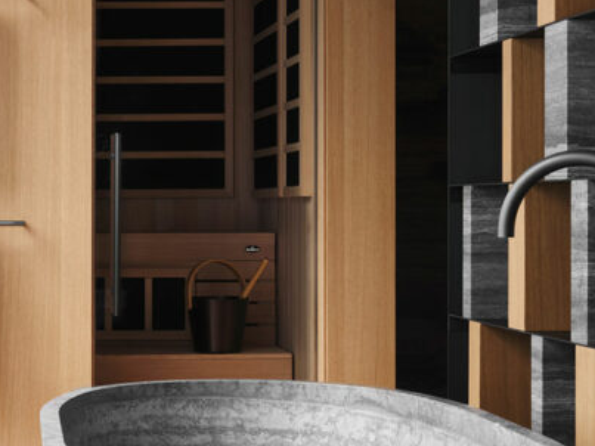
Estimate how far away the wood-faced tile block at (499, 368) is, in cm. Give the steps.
Edges: (469, 322), (529, 427)
Actual span ≈ 28.5 cm
Span in pixels = √((529 − 469)² + (427 − 322)²) = 121 px
Focal length ≈ 1560 px
Depth = focal length × actual span ÷ span in pixels = 1560 × 28.5 ÷ 121 = 367.4 cm
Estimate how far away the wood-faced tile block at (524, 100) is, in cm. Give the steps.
Edges: (516, 37), (515, 179)
Actual span ≈ 31.4 cm
Span in pixels = √((516 − 515)² + (179 − 37)²) = 142 px
Depth = focal length × actual span ÷ span in pixels = 1560 × 31.4 ÷ 142 = 345.0 cm
